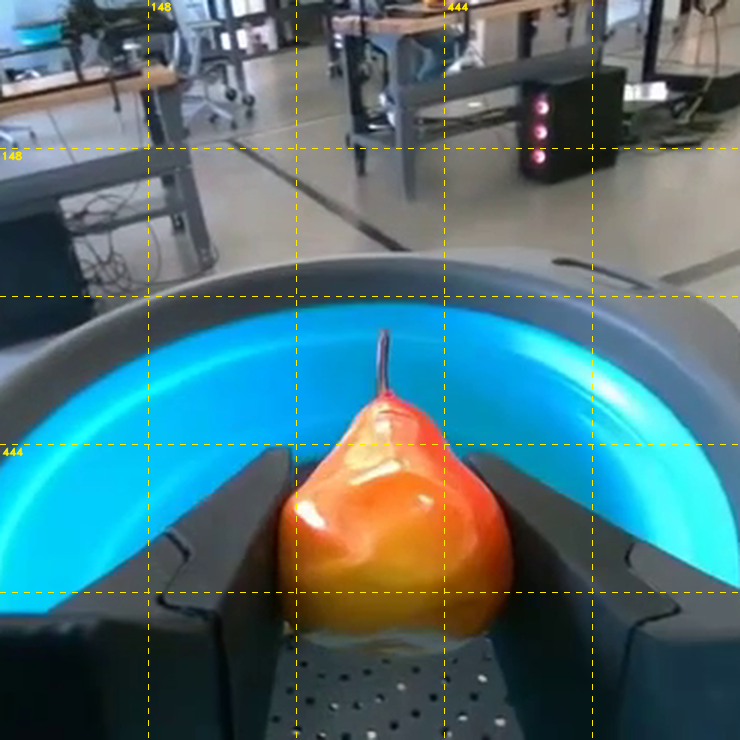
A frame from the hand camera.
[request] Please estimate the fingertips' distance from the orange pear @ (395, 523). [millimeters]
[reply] 26
